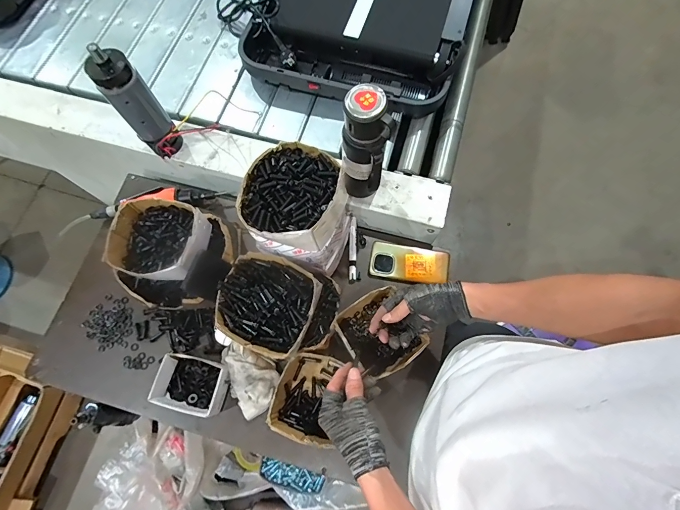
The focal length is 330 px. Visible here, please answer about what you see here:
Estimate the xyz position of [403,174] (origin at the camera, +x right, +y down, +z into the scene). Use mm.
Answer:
(137, -173, 721)

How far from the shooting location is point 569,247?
1.43m

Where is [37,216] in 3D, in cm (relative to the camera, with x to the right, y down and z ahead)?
(-135.4, -17.1, 149.1)

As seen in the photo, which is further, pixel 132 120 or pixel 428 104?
pixel 428 104

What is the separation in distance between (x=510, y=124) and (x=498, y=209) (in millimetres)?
513

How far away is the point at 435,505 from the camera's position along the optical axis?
0.38 metres

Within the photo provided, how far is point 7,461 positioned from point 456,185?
74.33 inches

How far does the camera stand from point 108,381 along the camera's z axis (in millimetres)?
664

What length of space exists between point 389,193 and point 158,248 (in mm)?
470

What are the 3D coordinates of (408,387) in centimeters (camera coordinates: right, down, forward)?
(13.3, 25.5, 64.2)

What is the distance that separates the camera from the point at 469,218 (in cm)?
146.7

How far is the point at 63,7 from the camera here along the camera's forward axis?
0.89m

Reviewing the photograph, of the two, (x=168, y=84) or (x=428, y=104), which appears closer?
(x=428, y=104)

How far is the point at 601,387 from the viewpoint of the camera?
0.28 meters

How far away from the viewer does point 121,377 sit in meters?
0.67

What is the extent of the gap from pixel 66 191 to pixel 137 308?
3.929 ft

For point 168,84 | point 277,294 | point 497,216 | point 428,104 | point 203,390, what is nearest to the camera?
point 277,294

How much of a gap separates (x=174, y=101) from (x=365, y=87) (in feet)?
1.80

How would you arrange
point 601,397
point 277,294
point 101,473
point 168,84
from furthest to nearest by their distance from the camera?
point 101,473
point 168,84
point 277,294
point 601,397

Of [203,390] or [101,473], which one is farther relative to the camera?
[101,473]

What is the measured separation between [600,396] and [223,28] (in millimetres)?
1041

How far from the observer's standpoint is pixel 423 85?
0.76 metres

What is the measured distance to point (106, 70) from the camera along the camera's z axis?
0.56 metres
